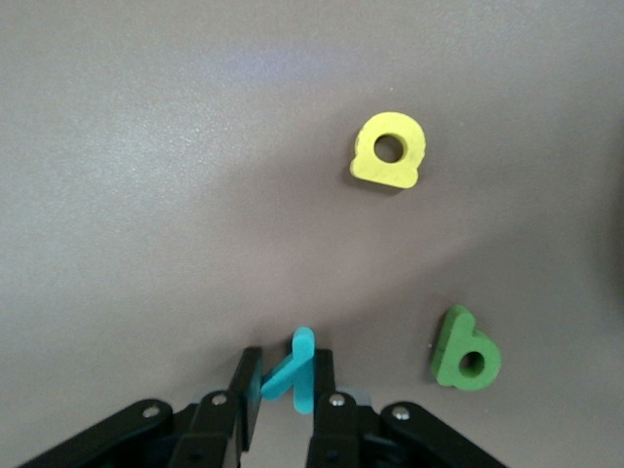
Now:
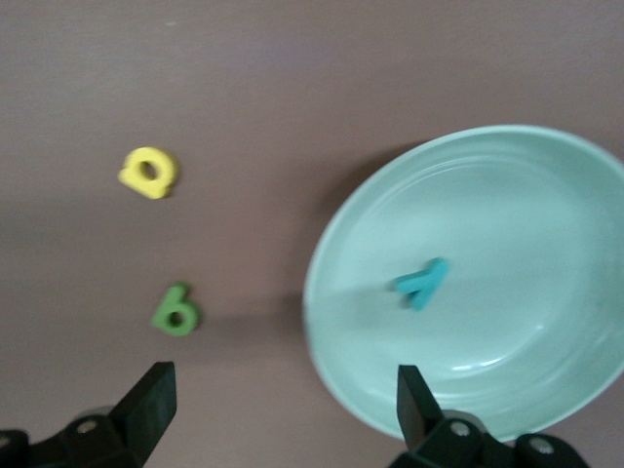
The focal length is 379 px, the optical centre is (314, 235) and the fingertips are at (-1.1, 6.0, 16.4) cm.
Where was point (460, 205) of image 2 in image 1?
out of view
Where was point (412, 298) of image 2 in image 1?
out of view
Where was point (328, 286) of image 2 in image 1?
out of view
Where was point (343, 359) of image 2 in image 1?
out of view
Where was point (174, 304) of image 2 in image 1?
[469, 338]
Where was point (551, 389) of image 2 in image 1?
out of view
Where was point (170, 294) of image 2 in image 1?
[458, 324]
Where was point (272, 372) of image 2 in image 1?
out of view
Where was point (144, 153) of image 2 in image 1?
[383, 122]
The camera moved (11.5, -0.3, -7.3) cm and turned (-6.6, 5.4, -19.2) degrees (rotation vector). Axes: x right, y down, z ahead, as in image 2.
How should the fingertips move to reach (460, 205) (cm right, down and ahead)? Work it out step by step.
Same point in image 1: out of view, so can't triangulate
Depth by eye ≈ 21.4 cm
Right of the camera = (x − centre x) × depth / focal length = (460 − 314) × 21.4 / 379 = 8.2 cm
Down from the camera = (y − centre y) × depth / focal length = (205 − 235) × 21.4 / 379 = -1.7 cm
Offset = (right, down, depth) − fingertips = (8.2, -1.7, 21.4) − (-1.1, 6.0, 16.4) = (9.3, -7.7, 5.0) cm
Between the fingers? no
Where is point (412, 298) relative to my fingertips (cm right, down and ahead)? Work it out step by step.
Same point in image 1: out of view, so can't triangulate
Depth by eye ≈ 22.7 cm
Right of the camera = (x − centre x) × depth / focal length = (412 − 314) × 22.7 / 379 = 5.9 cm
Down from the camera = (y − centre y) × depth / focal length = (298 − 235) × 22.7 / 379 = 3.8 cm
Offset = (right, down, depth) − fingertips = (5.9, 3.8, 22.7) − (-1.1, 6.0, 16.4) = (7.0, -2.2, 6.3) cm
Between the fingers? no
